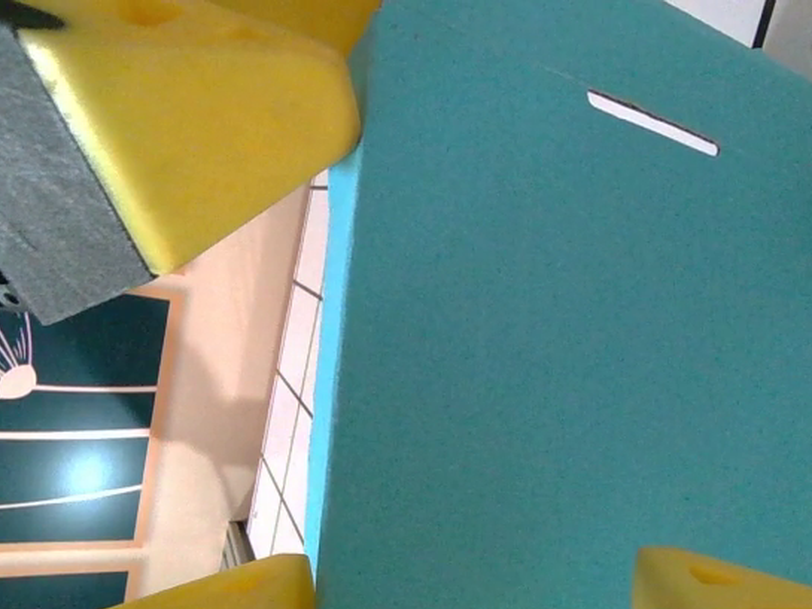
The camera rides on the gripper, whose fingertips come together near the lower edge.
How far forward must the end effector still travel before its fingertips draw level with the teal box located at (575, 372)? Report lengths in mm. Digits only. 32
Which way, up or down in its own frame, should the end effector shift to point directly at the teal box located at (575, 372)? up
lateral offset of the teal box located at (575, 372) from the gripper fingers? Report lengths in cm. 2.0 to the right
